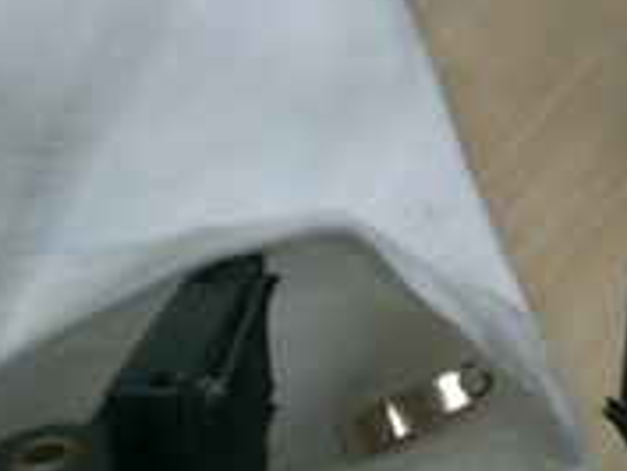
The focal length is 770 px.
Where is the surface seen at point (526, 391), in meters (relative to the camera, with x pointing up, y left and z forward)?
(-0.031, -0.042, 0.147)

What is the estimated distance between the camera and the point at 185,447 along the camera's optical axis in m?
0.070

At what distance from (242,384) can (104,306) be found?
7.1 centimetres

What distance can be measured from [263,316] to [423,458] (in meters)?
0.073

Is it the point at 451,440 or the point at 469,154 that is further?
the point at 469,154

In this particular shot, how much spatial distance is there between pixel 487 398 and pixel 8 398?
9.1 cm

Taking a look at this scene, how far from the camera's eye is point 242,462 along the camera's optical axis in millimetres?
82

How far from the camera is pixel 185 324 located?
0.275 ft

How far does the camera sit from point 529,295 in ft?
0.569

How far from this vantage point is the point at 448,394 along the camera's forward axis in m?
0.156

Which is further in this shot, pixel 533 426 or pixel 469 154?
pixel 469 154

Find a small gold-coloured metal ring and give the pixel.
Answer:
[419,405]

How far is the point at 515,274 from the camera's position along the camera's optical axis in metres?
0.176

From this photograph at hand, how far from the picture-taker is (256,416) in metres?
0.086

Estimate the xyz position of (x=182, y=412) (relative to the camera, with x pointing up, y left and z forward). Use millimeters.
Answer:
(-16, 12, 70)

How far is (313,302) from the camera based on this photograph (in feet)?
0.504

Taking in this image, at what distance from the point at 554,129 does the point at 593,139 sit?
0.011 metres
